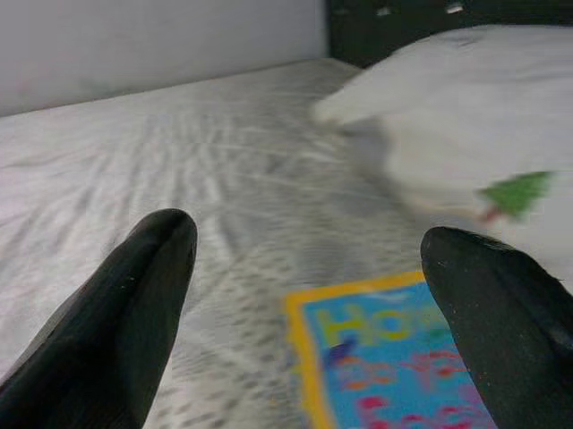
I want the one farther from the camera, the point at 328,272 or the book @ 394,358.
the point at 328,272
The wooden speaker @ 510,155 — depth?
no wooden speaker visible
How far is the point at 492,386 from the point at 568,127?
approx. 29.3 cm
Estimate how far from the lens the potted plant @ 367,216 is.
no potted plant visible
